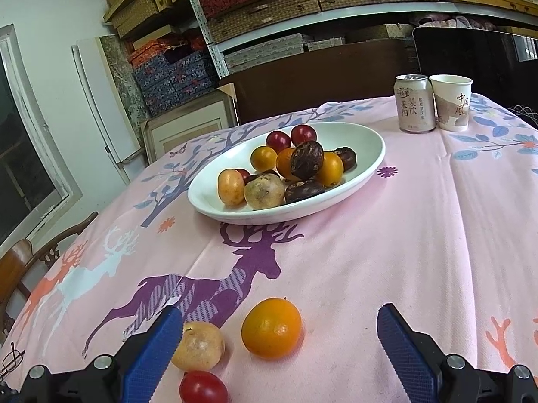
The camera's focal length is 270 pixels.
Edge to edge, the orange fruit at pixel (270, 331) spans 3.5 centimetres.
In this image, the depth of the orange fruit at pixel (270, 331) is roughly 15.0 centimetres.
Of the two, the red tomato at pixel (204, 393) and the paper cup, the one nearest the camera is the red tomato.
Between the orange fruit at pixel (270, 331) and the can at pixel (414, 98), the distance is 38.2 centimetres.
